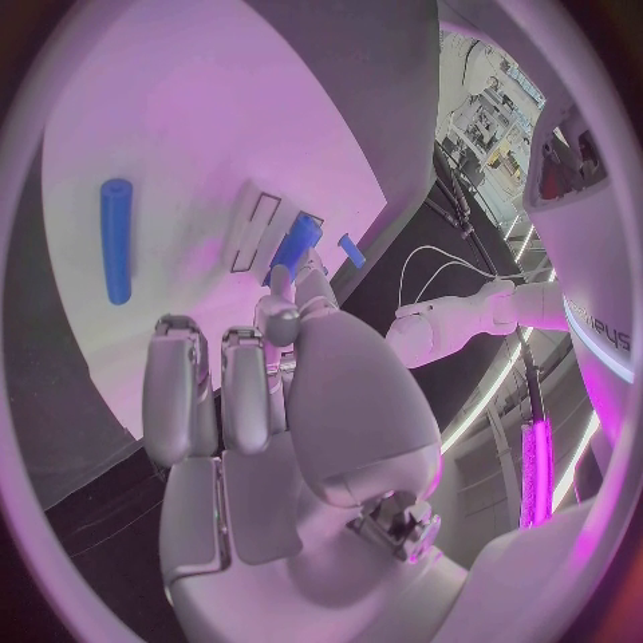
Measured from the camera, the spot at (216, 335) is 18.3 cm away.
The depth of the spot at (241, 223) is 10.9 cm.
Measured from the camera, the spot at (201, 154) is 6.2 cm away.
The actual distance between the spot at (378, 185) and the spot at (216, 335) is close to 26.0 cm.
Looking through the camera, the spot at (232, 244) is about 11.7 cm away.
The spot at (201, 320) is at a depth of 14.8 cm.
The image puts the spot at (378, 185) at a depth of 21.6 cm.
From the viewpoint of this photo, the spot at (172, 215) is 7.0 cm away.
